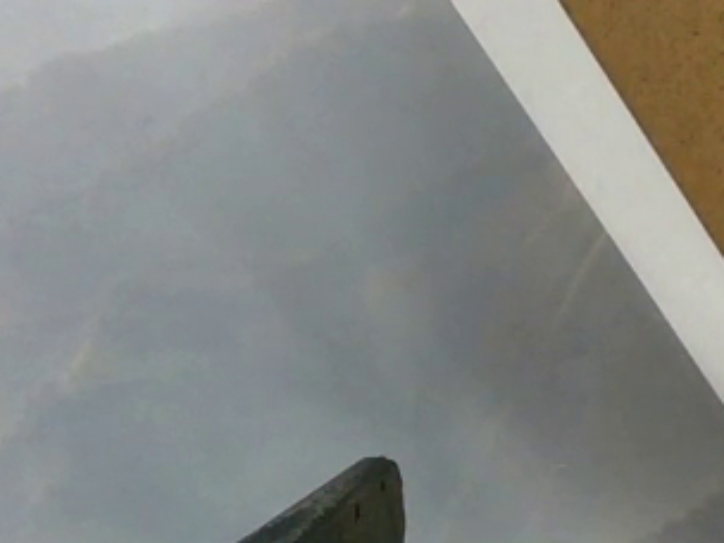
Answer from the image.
The depth gap between the point at <472, 510> and the farther point at <58, 529> is 3.8 cm.
Depth comparison of the point at <339, 534> and the point at <415, 353>: the farther is the point at <415, 353>.
The z-distance from the camera to the point at <298, 332> is 17.0 cm.
The point at <670, 420> sits 14.9 cm from the camera.
Measured point to point, the point at <339, 534> and the point at <415, 353> are 5.0 cm apart.
The point at <484, 353> has a depth from the camera of 15.8 cm.
In the real scene, the point at <484, 353> and the point at <298, 332> are separated by 3.0 cm, point to point.
